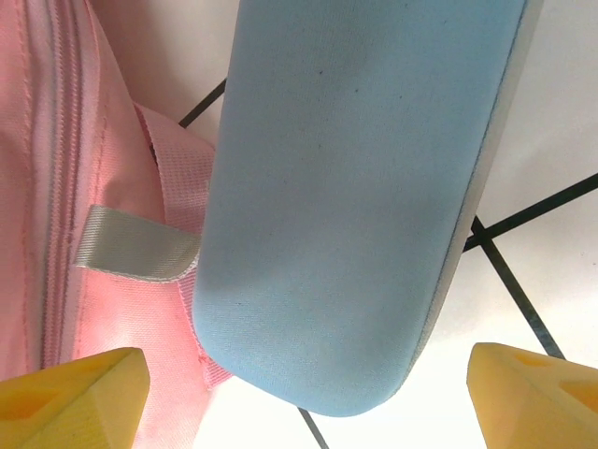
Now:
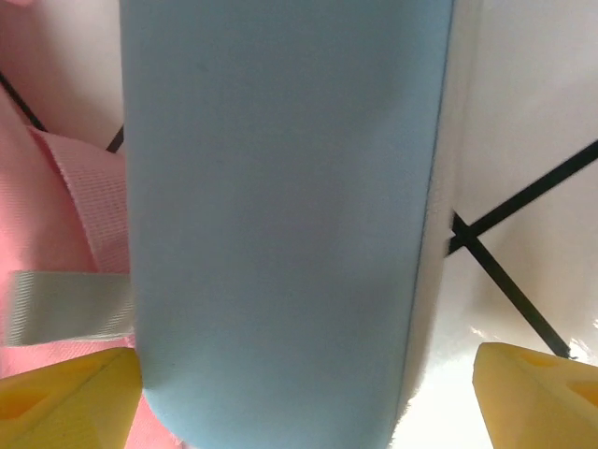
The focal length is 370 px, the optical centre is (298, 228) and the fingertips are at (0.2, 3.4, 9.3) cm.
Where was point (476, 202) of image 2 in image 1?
[495, 210]
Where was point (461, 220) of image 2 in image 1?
[480, 223]
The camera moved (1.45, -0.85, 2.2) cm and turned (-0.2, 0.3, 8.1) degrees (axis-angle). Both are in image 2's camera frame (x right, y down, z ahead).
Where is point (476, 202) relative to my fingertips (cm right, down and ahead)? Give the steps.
In image 1: (495, 210)
Lens distortion: small
Corrected for the turn = (495, 210) rotated by (0.2, -0.3, -8.1) degrees = (488, 181)
Shift in y = 181 - 202 = -21 px
Pixels from centre = 181 - 228 = -47 px
Depth = (focal length * move down - pixels from centre * move ahead) / shift = (370 * (-0.85) - (-47) * 2.2) / (-21) = (-314.5 - (-103.4)) / (-21) = -211.1 / (-21) = 10.1 cm
Right of the camera = (x - centre x) * depth / focal length = (476 - 298) * 10.1 / 370 = 4.9 cm
Down from the camera = (y - centre y) * depth / focal length = (202 - 228) * 10.1 / 370 = -0.7 cm
From the fingertips = (right, down, depth) - fingertips = (4.9, -0.7, 10.1) - (0.2, 3.4, 9.3) = (4.7, -4.1, 0.8) cm
Would closing now pinch that exact spot? no
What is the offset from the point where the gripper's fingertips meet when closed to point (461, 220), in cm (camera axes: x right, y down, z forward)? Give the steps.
In image 1: (480, 223)
Lens distortion: small
Corrected for the turn = (480, 223) rotated by (0.2, -0.3, -8.1) degrees = (475, 196)
Shift in y = 196 - 220 = -24 px
Pixels from centre = 196 - 228 = -32 px
Depth = (focal length * move down - pixels from centre * move ahead) / shift = (370 * (-0.85) - (-32) * 2.2) / (-24) = (-314.5 - (-70.4)) / (-24) = -244.1 / (-24) = 10.2 cm
Right of the camera = (x - centre x) * depth / focal length = (461 - 298) * 10.2 / 370 = 4.5 cm
Down from the camera = (y - centre y) * depth / focal length = (220 - 228) * 10.2 / 370 = -0.2 cm
From the fingertips = (right, down, depth) - fingertips = (4.5, -0.2, 10.2) - (0.2, 3.4, 9.3) = (4.3, -3.6, 0.9) cm
Would closing now pinch that exact spot? no
